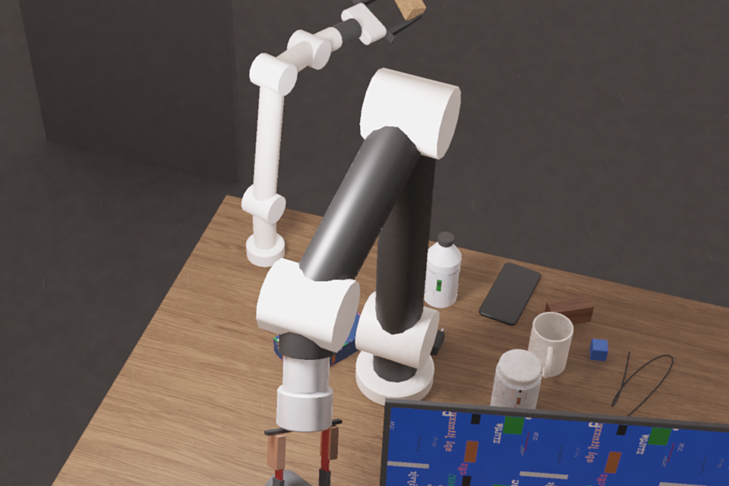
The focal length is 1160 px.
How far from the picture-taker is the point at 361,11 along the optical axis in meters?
2.329

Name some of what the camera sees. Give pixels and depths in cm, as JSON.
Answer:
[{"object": "phone", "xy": [509, 294], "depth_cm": 226.8}, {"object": "block", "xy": [572, 309], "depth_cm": 219.6}]

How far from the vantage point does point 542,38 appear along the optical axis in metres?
4.260

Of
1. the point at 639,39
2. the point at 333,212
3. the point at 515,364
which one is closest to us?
the point at 333,212

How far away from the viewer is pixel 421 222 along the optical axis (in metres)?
1.802

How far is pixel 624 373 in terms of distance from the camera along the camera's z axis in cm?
213.6

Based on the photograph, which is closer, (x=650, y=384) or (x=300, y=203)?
(x=650, y=384)

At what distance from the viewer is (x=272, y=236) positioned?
89.95 inches

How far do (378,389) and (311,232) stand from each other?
46.2 centimetres

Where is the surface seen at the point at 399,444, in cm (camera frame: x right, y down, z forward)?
(4.7, 27.1, 155.6)

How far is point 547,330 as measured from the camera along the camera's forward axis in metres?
2.146

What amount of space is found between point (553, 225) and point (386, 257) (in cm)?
174.0

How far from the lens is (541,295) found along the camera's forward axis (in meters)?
2.281

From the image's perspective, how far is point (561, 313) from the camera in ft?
7.199

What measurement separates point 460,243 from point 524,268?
3.682 ft

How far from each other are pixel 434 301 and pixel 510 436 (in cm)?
72.9

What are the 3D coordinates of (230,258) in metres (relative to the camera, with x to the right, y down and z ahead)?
(-0.269, 0.031, 2.331)

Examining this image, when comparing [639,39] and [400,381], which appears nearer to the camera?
[400,381]
